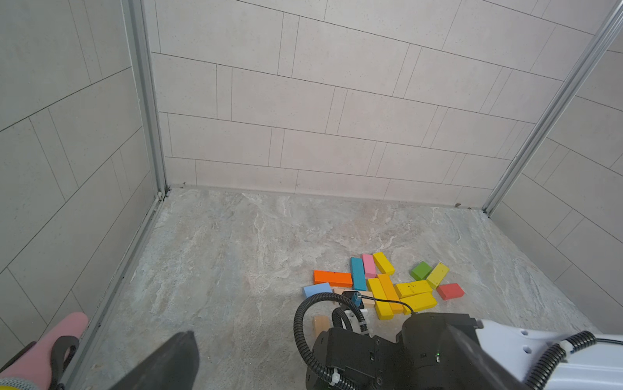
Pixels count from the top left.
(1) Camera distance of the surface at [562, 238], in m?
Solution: 0.772 m
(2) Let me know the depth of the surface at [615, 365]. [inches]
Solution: 7.8 in
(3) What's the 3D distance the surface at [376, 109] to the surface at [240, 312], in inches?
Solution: 23.2 in
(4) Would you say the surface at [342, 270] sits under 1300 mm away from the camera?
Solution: Yes
